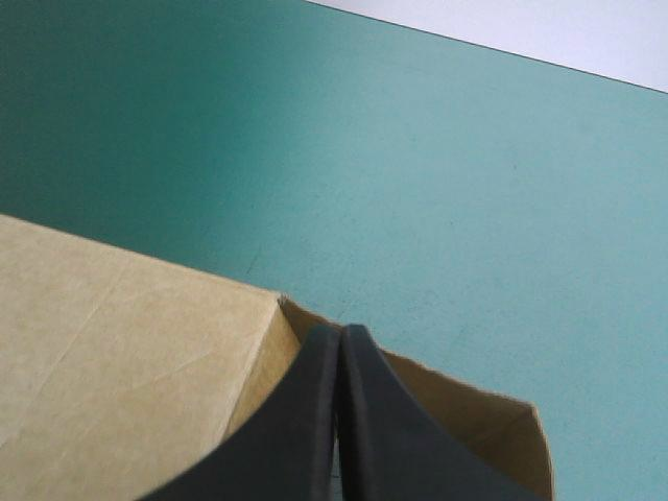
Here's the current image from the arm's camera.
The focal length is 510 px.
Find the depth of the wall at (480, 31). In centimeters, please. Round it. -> 53
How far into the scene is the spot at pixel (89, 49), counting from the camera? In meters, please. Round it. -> 0.48
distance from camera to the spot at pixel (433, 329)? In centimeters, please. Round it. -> 40
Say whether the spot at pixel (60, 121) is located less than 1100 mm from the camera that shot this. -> Yes
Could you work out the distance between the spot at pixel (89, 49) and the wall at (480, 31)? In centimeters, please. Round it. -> 38
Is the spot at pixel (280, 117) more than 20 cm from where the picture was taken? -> Yes
